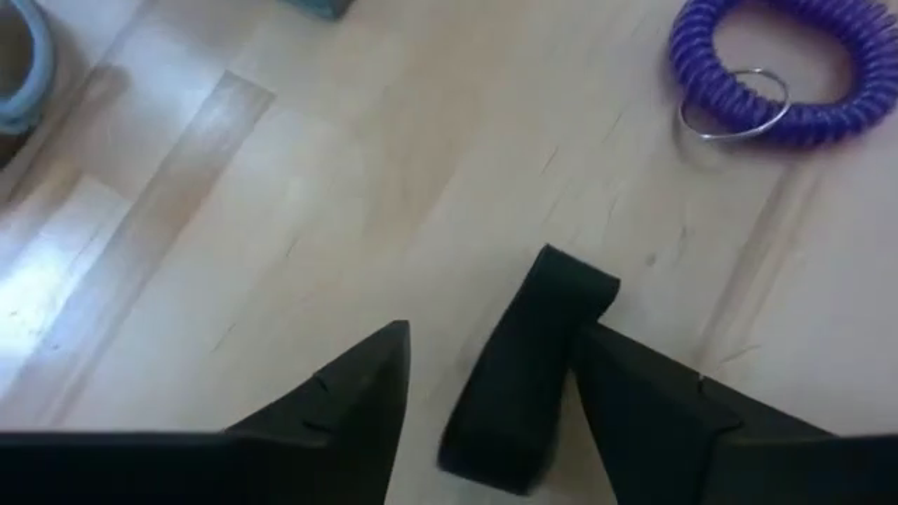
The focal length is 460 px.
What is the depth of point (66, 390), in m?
0.132
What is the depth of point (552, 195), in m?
0.120
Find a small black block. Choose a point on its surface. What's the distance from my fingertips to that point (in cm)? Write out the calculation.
Where the fingertips would meet: at (494, 336), depth ≈ 11.0 cm
Small black block: at (497, 446), depth ≈ 9.3 cm
Ahead = object depth − fingertip depth = 9.3 − 11.0 = -1.7 cm
Right of the fingertips ≈ -0.1 cm
Down from the fingertips ≈ 2.0 cm
Straight-line distance = √(ahead² + right² + down²) = √((-1.7)² + (-0.1)² + 2.0²) = 2.6 cm
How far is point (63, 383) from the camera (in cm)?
13.3
